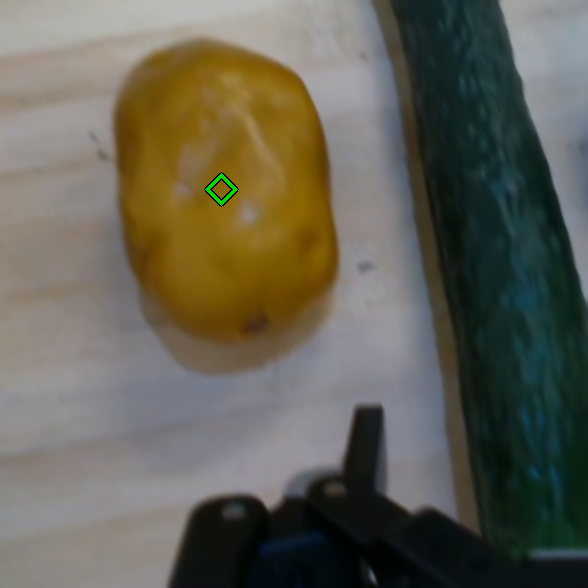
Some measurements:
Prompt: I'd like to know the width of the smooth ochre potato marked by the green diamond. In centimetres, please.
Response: 5.5 centimetres

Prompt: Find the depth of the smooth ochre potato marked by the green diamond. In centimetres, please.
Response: 20.0 centimetres

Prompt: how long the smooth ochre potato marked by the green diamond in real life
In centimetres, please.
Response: 8.6 centimetres

